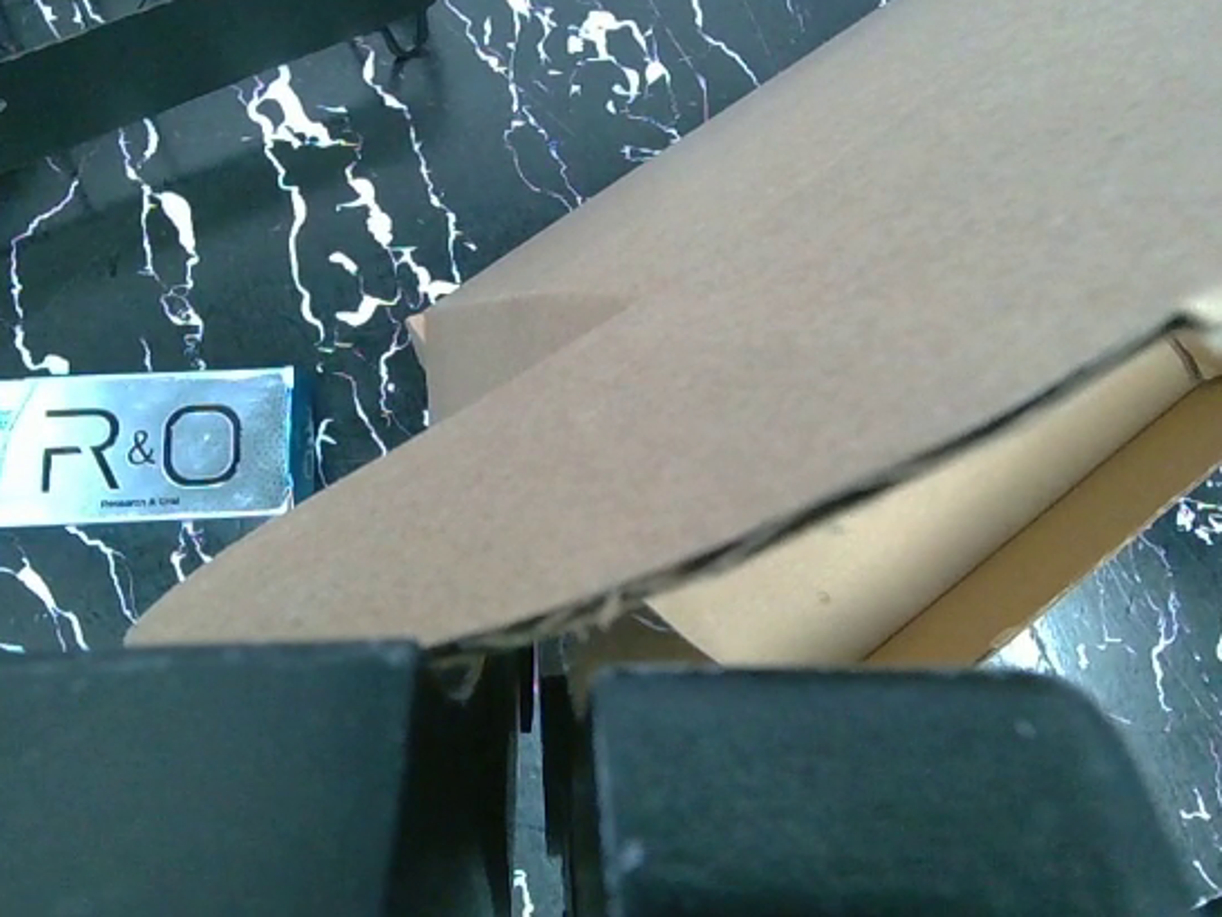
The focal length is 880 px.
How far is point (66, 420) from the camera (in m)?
0.271
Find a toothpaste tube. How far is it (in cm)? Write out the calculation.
Location: (153, 445)
Opposite edges: (60, 377), (64, 523)
Span in pixels = √((64 - 60)² + (523 - 377)²) = 146 px
True span ≈ 4.6 cm
Distance = focal length × true span / span in pixels = 880 × 4.6 / 146 = 27.7 cm
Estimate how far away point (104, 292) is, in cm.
31.8
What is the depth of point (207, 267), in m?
0.323
